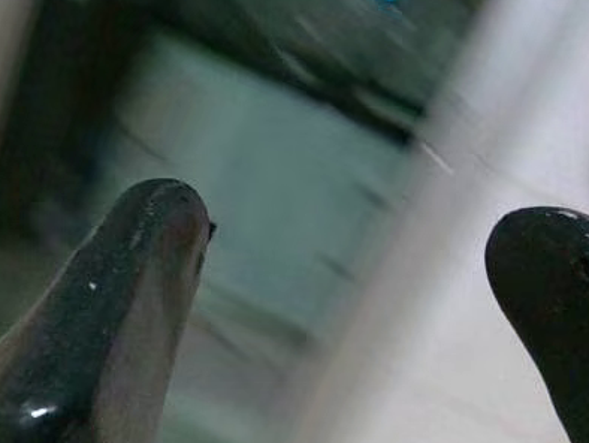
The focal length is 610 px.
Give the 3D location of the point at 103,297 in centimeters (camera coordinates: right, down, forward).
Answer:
(-2.0, 0.8, 6.6)

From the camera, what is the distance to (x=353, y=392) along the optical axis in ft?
2.634

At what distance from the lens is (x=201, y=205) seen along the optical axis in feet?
0.327

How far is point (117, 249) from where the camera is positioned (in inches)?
2.89

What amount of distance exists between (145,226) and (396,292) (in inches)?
28.17

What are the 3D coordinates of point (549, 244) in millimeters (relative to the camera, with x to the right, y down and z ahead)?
(36, 3, 85)

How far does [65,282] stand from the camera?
6.9 cm

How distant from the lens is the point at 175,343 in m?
0.088

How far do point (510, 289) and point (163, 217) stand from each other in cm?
5.5

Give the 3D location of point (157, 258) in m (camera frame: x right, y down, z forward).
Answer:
(-0.017, 0.004, 0.076)

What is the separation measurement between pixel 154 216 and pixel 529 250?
0.054 meters

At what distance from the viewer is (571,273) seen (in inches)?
3.13

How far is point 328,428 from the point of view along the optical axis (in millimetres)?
837

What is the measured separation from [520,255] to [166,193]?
0.054m

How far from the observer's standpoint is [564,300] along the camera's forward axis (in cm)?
8.2

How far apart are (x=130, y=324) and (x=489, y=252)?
0.062 metres

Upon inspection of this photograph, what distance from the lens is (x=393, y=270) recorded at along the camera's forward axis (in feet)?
2.545
